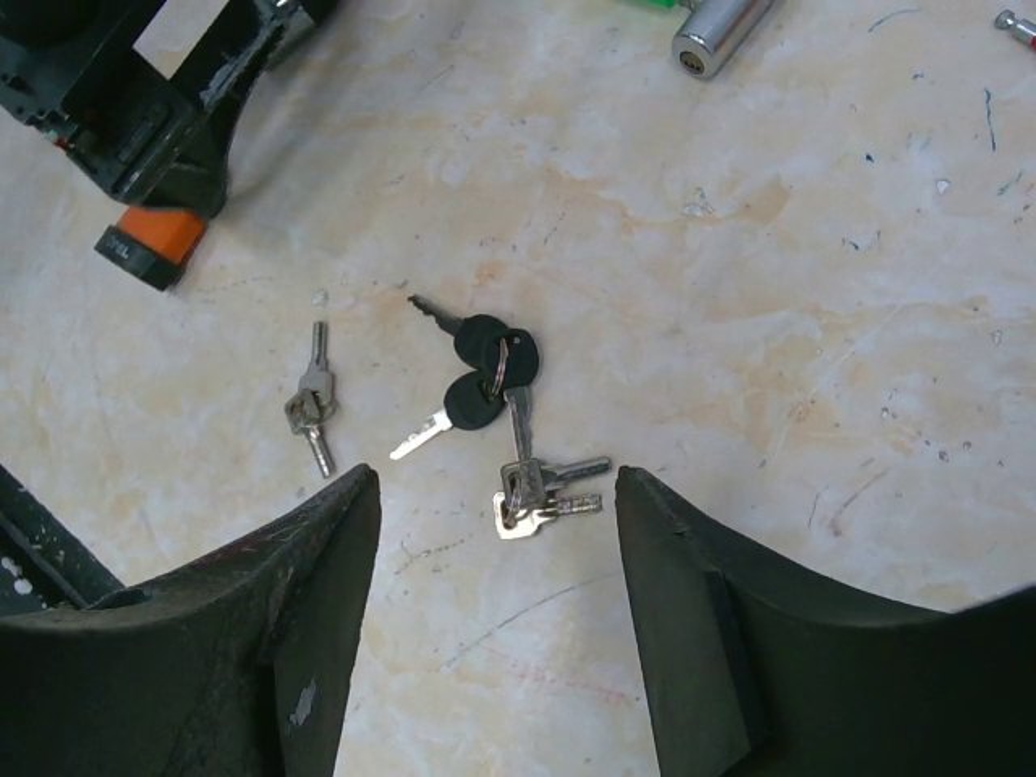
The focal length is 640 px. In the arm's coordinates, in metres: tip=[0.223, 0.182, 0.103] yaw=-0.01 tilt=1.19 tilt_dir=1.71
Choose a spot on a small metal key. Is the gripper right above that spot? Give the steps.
Small metal key: pixel (523, 525)
Spot straight below the gripper: (586, 516)
Error right in the image ≈ -0.024 m
Error up in the image ≈ -0.002 m
Image right, in the arm's axes = (cos(yaw), sin(yaw)) = (cos(-0.01), sin(-0.01)) = (1.000, -0.010)
Image up, in the arm's axes = (-sin(yaw), cos(yaw)) = (0.010, 1.000)
Move = error right × image right + error up × image up = -0.024 × (1.000, -0.010) + (-0.002) × (0.010, 1.000) = (-0.024, -0.002) m
New position = tip + move = (0.223, 0.182) + (-0.024, -0.002) = (0.199, 0.180) m
Length of the move = √((-0.024)² + (-0.002)²) = 0.024 m
Lined up (within 0.02 m)? 0.024 ≥ 0.02, so no
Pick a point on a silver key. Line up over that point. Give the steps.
Silver key: pixel (437, 424)
Spot straight below the gripper: (586, 516)
Error right in the image ≈ -0.061 m
Error up in the image ≈ 0.038 m
Image right, in the arm's axes = (cos(yaw), sin(yaw)) = (cos(-0.01), sin(-0.01)) = (1.000, -0.010)
Image up, in the arm's axes = (-sin(yaw), cos(yaw)) = (0.010, 1.000)
Move = error right × image right + error up × image up = -0.061 × (1.000, -0.010) + 0.038 × (0.010, 1.000) = (-0.061, 0.039) m
New position = tip + move = (0.223, 0.182) + (-0.061, 0.039) = (0.162, 0.221) m
Length of the move = √((-0.061)² + 0.039²) = 0.072 m
Already lined up (within 0.02 m)? 0.072 ≥ 0.02, so no
